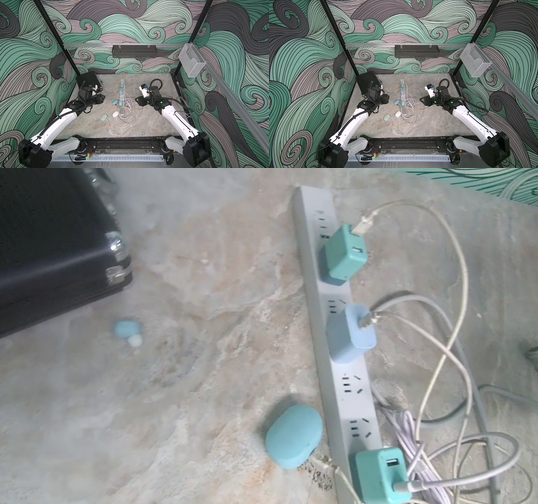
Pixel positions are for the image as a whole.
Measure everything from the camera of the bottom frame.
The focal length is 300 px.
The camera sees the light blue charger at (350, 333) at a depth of 282 millimeters.
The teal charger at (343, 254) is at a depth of 314 millimeters.
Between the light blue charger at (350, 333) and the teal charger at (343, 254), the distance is 80 millimeters.
